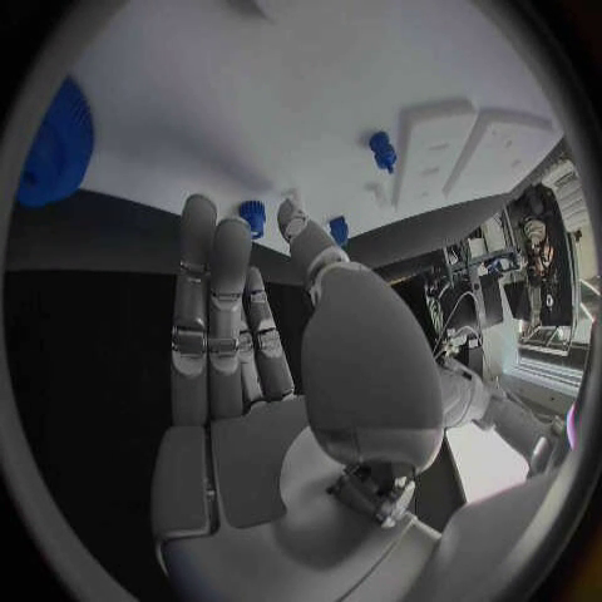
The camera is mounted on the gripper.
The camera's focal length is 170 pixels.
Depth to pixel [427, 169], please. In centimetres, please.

The depth is 10.0cm.

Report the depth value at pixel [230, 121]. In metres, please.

That's 0.059m.

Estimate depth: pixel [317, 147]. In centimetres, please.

About 8.6cm from the camera.

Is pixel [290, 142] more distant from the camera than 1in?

yes

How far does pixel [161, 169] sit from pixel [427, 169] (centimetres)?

About 19.1cm, straight-line.

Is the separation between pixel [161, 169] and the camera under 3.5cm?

no

